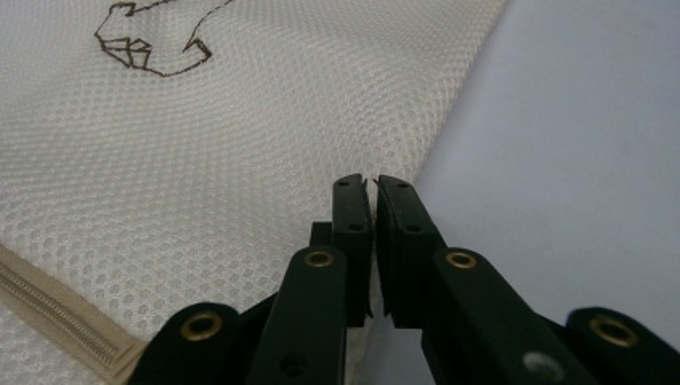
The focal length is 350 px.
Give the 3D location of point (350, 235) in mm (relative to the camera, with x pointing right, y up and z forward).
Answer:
(3, -9, 78)

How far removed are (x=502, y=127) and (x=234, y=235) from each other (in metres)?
0.117

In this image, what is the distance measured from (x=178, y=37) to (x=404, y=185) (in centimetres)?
15.0

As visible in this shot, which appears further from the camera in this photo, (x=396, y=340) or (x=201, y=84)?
(x=201, y=84)

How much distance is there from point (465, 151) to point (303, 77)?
0.254ft

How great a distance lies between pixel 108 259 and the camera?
0.101 meters

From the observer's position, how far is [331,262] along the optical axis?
0.071m

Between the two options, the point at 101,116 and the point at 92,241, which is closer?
the point at 92,241

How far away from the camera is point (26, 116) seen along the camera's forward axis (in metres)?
0.149

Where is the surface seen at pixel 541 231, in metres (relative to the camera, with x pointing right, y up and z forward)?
(0.073, -0.014, 0.124)

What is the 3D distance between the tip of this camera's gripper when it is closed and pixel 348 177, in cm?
1.5

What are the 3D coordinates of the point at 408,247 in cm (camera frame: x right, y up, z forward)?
(1.5, -1.2, 7.5)

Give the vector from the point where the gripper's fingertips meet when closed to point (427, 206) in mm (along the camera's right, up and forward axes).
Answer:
(24, 4, 16)

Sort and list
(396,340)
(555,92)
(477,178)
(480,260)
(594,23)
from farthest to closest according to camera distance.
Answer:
(594,23), (555,92), (477,178), (396,340), (480,260)

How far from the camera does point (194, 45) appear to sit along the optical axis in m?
0.174

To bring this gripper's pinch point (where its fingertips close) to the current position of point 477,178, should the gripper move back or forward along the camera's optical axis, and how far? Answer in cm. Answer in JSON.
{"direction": "forward", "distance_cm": 2.3}

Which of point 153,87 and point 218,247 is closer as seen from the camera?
point 218,247

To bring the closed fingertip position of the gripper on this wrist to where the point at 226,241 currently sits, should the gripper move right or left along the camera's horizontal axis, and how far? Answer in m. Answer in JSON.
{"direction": "left", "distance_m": 0.043}

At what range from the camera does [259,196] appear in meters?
0.119

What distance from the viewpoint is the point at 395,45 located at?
163mm

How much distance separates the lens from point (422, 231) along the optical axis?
0.247 ft

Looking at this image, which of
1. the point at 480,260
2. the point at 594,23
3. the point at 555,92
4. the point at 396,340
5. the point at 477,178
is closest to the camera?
the point at 480,260

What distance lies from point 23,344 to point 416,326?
101mm

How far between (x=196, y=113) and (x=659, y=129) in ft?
0.655

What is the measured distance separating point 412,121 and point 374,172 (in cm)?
2.9

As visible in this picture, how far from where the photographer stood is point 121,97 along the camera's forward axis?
0.515 ft

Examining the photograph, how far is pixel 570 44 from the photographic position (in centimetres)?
17.4
